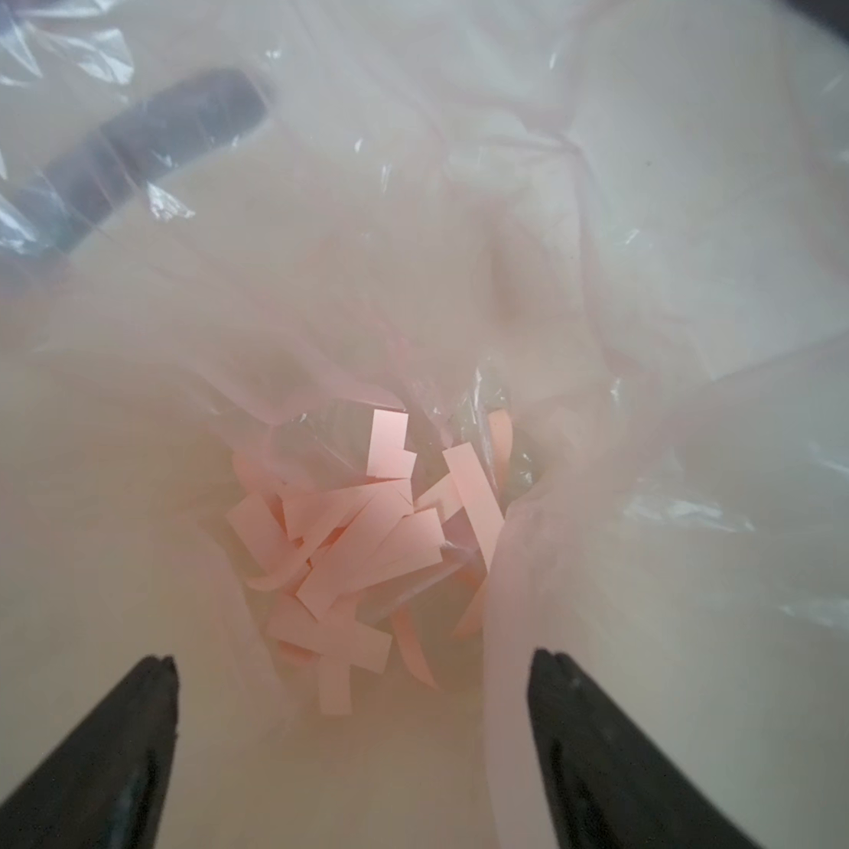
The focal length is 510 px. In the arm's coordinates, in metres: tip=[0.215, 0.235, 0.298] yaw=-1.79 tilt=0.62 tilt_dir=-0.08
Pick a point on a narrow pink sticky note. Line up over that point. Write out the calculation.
Narrow pink sticky note: at (483, 510)
Where the gripper would land: (395, 541)
Offset right in the picture ≈ 0.050 m
Offset up in the picture ≈ 0.016 m
Picture right, in the arm's axes = (cos(yaw), sin(yaw)) = (cos(-1.79), sin(-1.79)) = (-0.217, -0.976)
Picture up, in the arm's axes = (-sin(yaw), cos(yaw)) = (0.976, -0.217)
Move = offset right × picture right + offset up × picture up = 0.050 × (-0.217, -0.976) + 0.016 × (0.976, -0.217) = (0.005, -0.052) m
New position = tip + move = (0.215, 0.235) + (0.005, -0.052) = (0.220, 0.183) m
Distance to move = √(0.005² + (-0.052)²) = 0.052 m
Lined up before the move (within 0.02 m)? 0.052 ≥ 0.02, so no
